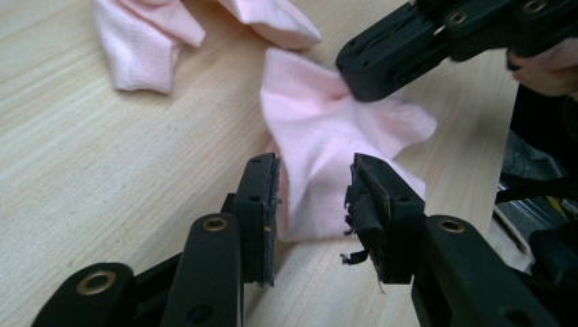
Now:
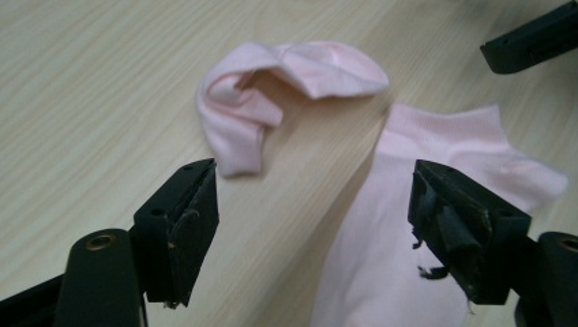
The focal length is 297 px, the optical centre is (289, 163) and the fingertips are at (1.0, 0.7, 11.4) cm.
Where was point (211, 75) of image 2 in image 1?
out of view
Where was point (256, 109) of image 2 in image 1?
[174, 18]
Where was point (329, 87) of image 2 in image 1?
[262, 15]
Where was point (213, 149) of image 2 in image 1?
[106, 51]
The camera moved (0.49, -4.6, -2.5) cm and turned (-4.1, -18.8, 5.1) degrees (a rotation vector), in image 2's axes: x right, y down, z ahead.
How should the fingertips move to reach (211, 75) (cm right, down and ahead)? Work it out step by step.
In image 1: out of view, so can't triangulate
Estimated depth ≈ 15.7 cm
Right of the camera = (x - centre x) * depth / focal length = (211 - 289) * 15.7 / 297 = -4.1 cm
Down from the camera = (y - centre y) * depth / focal length = (75 - 163) * 15.7 / 297 = -4.7 cm
Offset = (right, down, depth) - fingertips = (-4.1, -4.7, 15.7) - (1.0, 0.7, 11.4) = (-5.1, -5.4, 4.3) cm
Between the fingers? no
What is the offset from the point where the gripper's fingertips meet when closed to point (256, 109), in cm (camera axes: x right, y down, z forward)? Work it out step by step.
In image 1: (174, 18)
Lens distortion: small
Without the rotation = (174, 18) rotated by (4.1, 18.8, -5.1) degrees = (262, 9)
Disparity in y = 9 - 109 = -100 px
Pixels from centre = 9 - 163 = -154 px
Depth = (focal length * move down - pixels from centre * move ahead) / disparity = (297 * (-4.6) - (-154) * (-2.5)) / (-100) = (-1366.2 - 385) / (-100) = -1751.2 / (-100) = 17.5 cm
Right of the camera = (x - centre x) * depth / focal length = (256 - 289) * 17.5 / 297 = -1.9 cm
Down from the camera = (y - centre y) * depth / focal length = (109 - 163) * 17.5 / 297 = -3.2 cm
Offset = (right, down, depth) - fingertips = (-1.9, -3.2, 17.5) - (1.0, 0.7, 11.4) = (-2.9, -3.9, 6.1) cm
Between the fingers? no
